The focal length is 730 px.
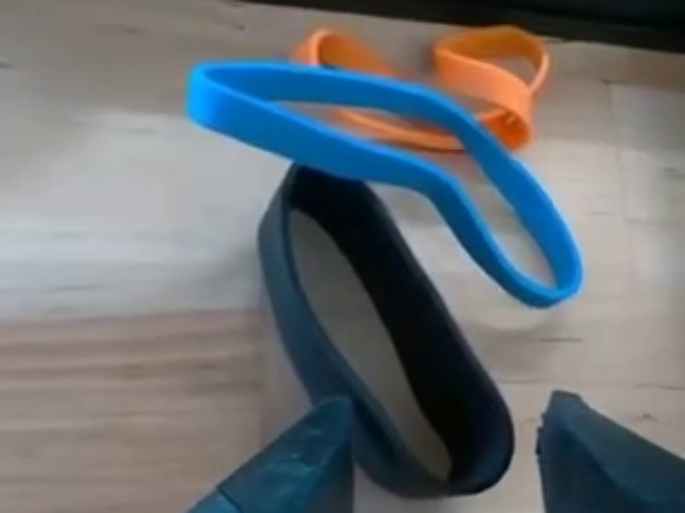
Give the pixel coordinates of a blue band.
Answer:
(398,166)

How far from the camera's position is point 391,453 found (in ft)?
0.359

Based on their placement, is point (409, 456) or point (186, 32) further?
point (186, 32)

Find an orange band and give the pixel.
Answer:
(449, 79)

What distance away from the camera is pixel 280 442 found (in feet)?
0.273

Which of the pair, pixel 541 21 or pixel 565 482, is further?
pixel 541 21

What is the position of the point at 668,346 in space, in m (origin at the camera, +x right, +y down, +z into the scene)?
(0.065, 0.018, 0.140)

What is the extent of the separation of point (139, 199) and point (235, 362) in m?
0.033

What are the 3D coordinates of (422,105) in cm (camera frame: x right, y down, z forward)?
(1.4, -2.6, 12.7)

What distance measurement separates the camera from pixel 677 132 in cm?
15.6

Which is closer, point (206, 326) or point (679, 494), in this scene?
point (679, 494)

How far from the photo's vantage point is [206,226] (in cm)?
13.1

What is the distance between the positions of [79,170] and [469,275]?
0.073m

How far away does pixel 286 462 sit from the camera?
3.02 inches

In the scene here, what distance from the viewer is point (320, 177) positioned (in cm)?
11.9

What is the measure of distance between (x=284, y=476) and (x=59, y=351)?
0.202 ft

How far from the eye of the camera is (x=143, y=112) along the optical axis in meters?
0.135

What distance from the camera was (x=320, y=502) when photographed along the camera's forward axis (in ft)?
0.233

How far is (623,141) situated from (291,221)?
0.246ft
